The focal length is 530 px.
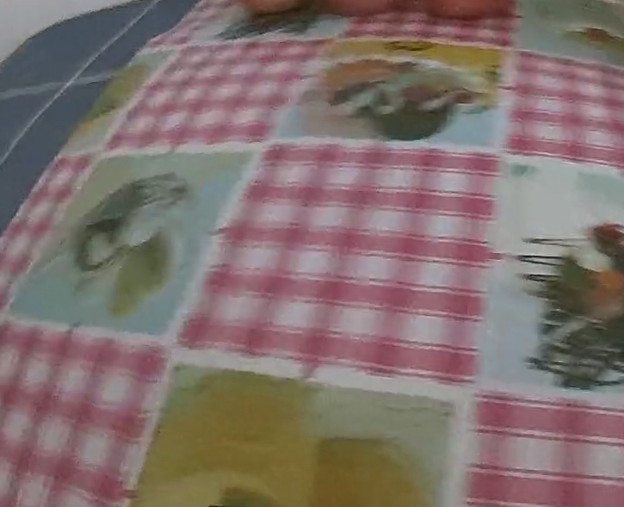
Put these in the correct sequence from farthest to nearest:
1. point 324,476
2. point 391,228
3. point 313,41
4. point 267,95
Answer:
point 313,41
point 267,95
point 391,228
point 324,476

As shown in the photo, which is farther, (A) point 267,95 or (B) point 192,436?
(A) point 267,95

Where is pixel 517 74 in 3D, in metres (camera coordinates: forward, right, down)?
(0.292, 0.116, -0.113)

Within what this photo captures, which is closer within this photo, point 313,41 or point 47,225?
point 47,225

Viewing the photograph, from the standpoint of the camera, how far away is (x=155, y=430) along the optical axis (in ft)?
0.629

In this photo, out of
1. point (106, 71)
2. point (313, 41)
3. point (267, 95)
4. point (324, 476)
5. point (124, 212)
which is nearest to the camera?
point (324, 476)

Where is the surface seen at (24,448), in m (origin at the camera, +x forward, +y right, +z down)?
(0.200, -0.134, 0.075)

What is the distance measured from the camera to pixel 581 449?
15.1cm

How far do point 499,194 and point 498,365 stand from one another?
87 mm

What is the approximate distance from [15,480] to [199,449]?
95 mm

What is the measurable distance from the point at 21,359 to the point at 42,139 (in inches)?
7.92

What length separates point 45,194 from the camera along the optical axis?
0.314m

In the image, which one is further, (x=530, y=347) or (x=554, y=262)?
(x=554, y=262)

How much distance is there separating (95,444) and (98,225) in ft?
0.414

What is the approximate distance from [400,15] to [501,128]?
0.568ft

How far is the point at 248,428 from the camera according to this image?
184 millimetres

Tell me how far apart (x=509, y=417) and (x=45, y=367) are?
0.205 metres

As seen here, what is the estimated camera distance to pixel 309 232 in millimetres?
238

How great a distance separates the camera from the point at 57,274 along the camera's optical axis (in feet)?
0.860

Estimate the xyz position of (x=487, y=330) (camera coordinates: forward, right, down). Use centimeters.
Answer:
(18.9, 6.6, 2.9)

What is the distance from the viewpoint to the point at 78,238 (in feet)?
0.904

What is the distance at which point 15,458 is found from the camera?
0.198 meters

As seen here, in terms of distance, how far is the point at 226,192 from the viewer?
0.878ft
